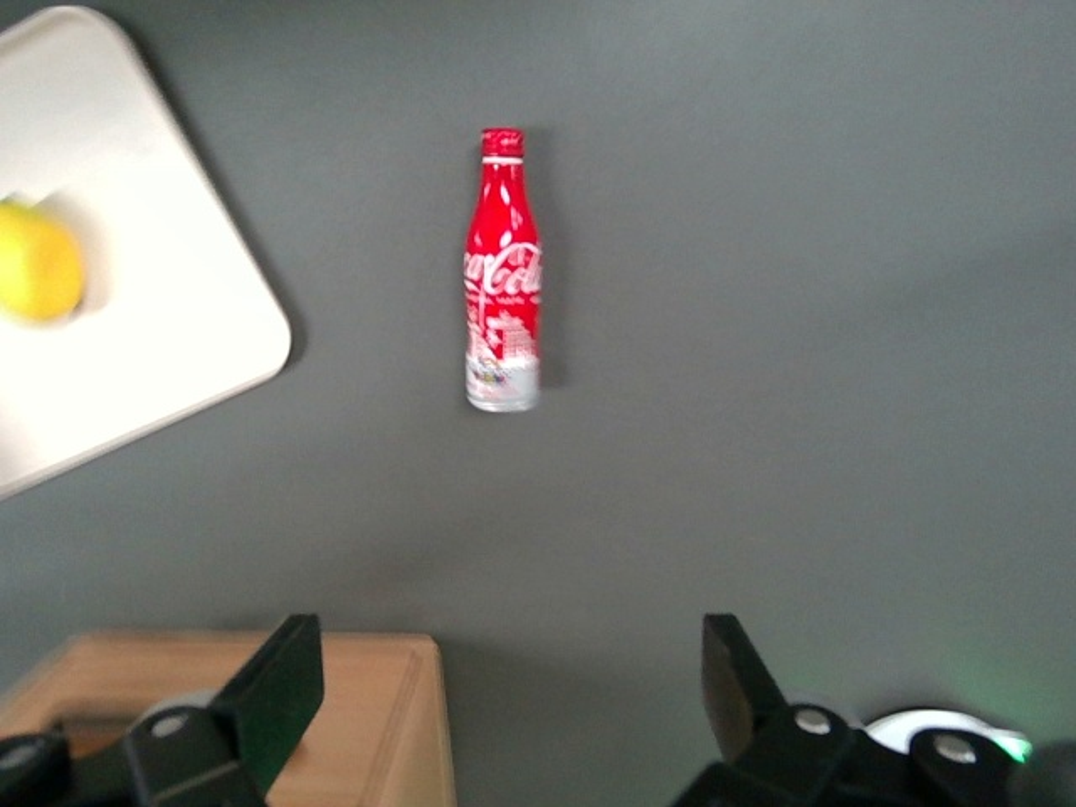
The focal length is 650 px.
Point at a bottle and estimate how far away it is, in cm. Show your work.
Pixel: (503, 278)
Endpoints: (502, 128), (502, 412)
Size in pixels = 412 − 128 = 284 px
Real size ≈ 18.2 cm
Distance = focal length × real size ÷ size in pixels = 650 × 18.2 ÷ 284 = 41.7 cm
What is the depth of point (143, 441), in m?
0.502
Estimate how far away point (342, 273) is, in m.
0.460
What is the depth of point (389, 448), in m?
0.505
